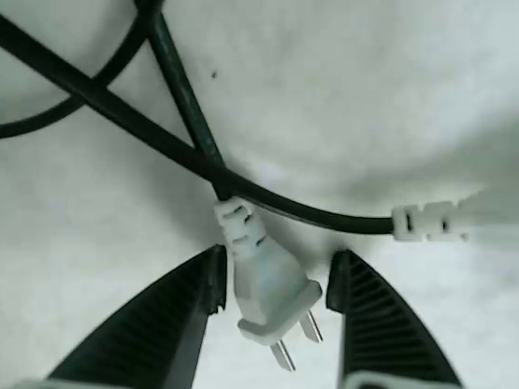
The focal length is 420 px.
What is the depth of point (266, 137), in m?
0.10
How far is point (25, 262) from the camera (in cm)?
12.9
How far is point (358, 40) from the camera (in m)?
0.08
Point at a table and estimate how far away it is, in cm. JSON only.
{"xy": [50, 237], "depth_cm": 12.3}
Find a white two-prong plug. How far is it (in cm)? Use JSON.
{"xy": [267, 290], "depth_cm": 11.3}
